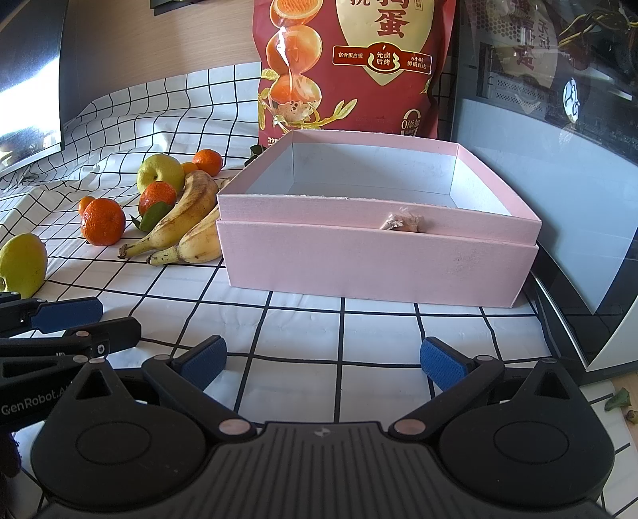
The estimated depth of pixel column 432, row 299 from the camera is 7.2 in.
Along the camera's viewing axis, the box at column 375, row 256 is 6.8 in out.
Compared with pixel column 532, row 159, the bananas at column 179, row 231 is farther from the lens by 1.8 in.
